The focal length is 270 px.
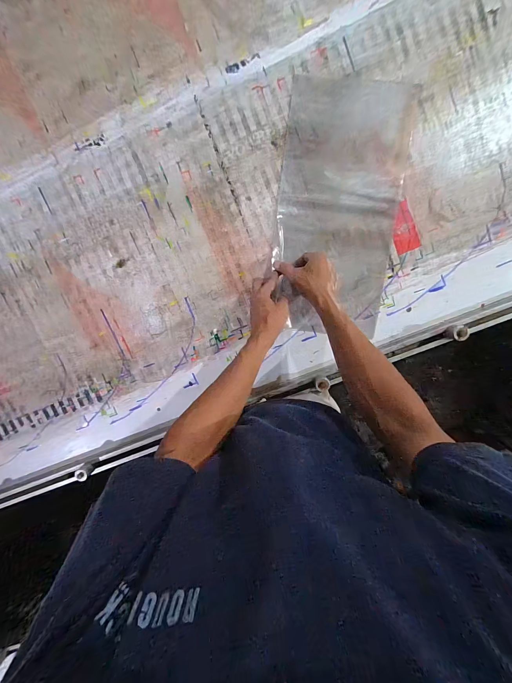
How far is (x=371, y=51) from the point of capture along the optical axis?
516mm

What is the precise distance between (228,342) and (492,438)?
4.303ft

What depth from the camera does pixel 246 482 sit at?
32.9 centimetres

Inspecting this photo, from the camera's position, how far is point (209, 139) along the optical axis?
21.73 inches

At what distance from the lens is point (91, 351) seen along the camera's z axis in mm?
629

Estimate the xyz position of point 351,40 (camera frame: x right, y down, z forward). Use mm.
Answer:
(181, -571, 515)

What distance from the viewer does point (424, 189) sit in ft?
1.81

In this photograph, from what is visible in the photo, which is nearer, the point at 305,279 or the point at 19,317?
the point at 305,279

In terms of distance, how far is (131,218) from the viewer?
22.92 inches

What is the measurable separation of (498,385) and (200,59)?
63.18 inches

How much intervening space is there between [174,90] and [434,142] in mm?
527

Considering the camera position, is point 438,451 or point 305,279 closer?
point 438,451

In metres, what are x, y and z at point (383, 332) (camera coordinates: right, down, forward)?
(0.281, -0.020, 0.599)

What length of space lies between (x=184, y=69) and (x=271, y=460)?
0.73 meters

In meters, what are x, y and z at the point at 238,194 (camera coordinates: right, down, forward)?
(-0.036, -0.307, 0.567)

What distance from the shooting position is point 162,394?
25.38 inches

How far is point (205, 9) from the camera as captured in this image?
0.51 metres

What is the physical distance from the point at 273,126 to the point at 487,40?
1.363 feet

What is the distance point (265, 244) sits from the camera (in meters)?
0.58

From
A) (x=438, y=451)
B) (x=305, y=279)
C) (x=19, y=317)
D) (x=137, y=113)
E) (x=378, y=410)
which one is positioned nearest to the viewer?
(x=438, y=451)

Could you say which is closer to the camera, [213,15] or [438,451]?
[438,451]

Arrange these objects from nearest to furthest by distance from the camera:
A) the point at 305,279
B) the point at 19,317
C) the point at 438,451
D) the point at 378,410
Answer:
the point at 438,451 < the point at 378,410 < the point at 305,279 < the point at 19,317

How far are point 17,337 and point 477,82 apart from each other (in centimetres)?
110.1
